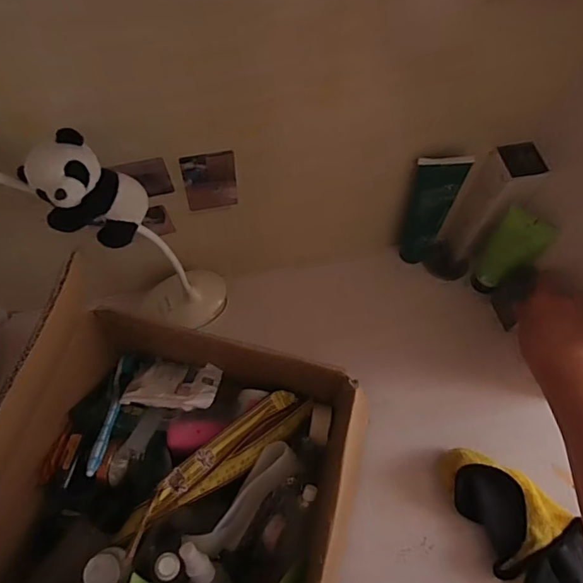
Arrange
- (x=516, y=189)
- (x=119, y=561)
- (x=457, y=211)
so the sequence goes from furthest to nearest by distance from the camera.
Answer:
(x=457, y=211), (x=516, y=189), (x=119, y=561)

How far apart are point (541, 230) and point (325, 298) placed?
0.281 metres

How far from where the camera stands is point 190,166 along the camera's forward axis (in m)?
0.478

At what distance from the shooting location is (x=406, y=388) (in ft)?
2.189

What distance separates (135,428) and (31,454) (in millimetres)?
98

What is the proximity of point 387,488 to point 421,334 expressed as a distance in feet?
0.727

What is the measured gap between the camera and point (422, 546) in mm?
530

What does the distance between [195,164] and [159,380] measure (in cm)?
23.3

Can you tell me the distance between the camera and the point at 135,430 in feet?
1.632

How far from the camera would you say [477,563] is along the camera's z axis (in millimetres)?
524

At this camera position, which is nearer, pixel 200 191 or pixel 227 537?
pixel 227 537

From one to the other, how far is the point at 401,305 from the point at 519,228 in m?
0.189

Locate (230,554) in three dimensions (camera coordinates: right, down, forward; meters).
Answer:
(-0.062, 0.270, 0.495)

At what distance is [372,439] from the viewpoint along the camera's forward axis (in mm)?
640

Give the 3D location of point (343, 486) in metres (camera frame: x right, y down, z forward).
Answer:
(0.046, 0.174, 0.434)

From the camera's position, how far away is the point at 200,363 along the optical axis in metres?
0.550

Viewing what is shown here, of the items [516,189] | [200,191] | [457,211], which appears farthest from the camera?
[457,211]

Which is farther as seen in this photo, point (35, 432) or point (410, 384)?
point (410, 384)

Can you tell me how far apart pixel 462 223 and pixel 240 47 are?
357 mm

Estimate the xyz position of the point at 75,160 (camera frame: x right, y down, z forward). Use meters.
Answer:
(-0.160, -0.097, 0.360)

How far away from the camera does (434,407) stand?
2.142 ft

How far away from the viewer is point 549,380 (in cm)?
47.0

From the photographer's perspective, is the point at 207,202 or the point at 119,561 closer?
the point at 119,561
